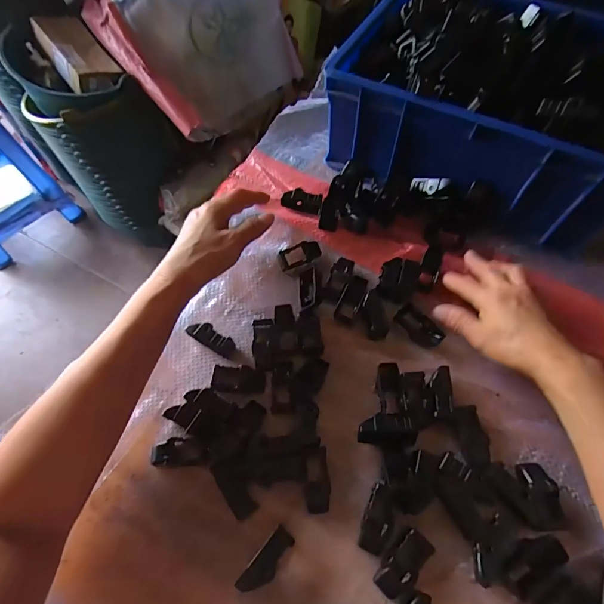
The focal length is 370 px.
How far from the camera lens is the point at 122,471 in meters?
0.32

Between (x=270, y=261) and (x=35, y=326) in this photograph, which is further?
(x=35, y=326)

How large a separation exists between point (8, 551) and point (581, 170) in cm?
52.5

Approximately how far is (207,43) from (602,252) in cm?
100.0

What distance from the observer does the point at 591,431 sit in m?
0.27

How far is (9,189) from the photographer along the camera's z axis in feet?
4.98

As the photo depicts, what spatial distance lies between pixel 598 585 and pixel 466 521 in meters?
0.10

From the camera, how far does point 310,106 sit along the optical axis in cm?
55.2

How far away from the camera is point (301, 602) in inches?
11.13

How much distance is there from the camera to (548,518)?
0.30 metres

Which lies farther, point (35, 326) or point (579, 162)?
point (35, 326)

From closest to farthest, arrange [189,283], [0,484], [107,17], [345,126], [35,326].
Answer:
[0,484]
[189,283]
[345,126]
[107,17]
[35,326]

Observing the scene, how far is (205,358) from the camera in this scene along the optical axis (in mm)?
376

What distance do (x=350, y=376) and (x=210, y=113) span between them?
2.976ft

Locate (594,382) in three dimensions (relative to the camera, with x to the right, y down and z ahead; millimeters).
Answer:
(215, 59, 276)

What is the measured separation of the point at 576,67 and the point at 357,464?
424mm

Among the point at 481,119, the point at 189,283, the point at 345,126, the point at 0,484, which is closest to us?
the point at 0,484

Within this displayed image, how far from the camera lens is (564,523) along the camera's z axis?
0.975 feet

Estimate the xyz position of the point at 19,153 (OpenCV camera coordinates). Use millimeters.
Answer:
(-919, -483, 1221)

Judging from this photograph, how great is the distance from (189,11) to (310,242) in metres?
0.89

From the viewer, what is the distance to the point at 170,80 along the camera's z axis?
0.93 m

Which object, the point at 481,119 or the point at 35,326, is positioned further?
the point at 35,326

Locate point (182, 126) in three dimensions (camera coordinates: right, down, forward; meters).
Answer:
(-0.289, -0.425, 0.910)
